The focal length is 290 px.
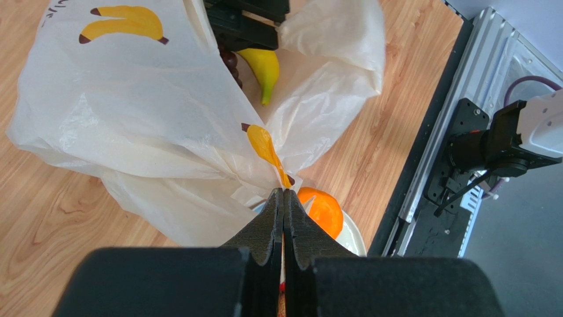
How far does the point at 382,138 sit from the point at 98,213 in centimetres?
39.7

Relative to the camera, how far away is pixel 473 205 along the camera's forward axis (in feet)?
1.600

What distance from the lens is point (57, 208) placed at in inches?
12.14

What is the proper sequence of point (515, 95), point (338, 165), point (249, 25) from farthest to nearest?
point (515, 95) → point (338, 165) → point (249, 25)

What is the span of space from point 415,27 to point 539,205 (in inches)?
16.26

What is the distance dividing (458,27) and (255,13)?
0.457 m

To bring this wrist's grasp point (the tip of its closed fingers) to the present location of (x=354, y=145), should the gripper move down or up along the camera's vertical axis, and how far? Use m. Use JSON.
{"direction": "up", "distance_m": 0.043}

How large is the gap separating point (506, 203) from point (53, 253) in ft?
2.246

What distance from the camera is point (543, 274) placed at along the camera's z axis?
52.4cm

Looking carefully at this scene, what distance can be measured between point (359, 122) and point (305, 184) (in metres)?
0.132

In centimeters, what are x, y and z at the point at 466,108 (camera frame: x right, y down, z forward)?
(31.9, -9.4, 50.0)

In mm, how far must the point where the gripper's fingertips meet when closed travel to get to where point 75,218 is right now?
287

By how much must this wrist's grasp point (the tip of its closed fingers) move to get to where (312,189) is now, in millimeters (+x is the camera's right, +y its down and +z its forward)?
(33, 15, 193)

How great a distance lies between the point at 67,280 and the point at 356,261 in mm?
384

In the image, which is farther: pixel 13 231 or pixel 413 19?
pixel 413 19

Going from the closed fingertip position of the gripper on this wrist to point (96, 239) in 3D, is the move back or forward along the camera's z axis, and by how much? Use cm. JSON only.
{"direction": "forward", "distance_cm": 16.8}

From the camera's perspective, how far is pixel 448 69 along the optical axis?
1.684ft

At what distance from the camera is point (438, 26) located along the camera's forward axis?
51.0cm

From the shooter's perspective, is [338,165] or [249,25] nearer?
[249,25]

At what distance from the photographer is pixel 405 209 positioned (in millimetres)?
452

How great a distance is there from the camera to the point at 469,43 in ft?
1.769

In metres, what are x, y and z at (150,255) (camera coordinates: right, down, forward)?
(-0.016, 0.011, 0.033)

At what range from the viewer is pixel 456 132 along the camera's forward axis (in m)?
0.487

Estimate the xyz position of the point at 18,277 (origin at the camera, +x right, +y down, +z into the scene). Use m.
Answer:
(-0.276, 0.120, 0.293)

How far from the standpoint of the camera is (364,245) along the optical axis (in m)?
0.403

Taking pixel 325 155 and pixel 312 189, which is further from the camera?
pixel 325 155

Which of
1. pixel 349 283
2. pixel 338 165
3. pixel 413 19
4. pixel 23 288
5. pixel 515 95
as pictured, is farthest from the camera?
pixel 515 95
